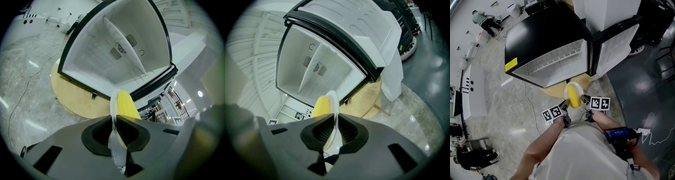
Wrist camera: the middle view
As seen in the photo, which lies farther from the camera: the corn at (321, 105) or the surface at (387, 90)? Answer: the surface at (387, 90)
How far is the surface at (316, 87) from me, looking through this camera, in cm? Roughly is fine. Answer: 51 centimeters
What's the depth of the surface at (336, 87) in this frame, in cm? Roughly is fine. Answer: 47 centimeters
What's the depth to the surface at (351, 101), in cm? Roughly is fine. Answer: 32 centimeters
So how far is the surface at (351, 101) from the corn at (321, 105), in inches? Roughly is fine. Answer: 9 inches
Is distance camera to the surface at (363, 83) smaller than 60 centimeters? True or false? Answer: true
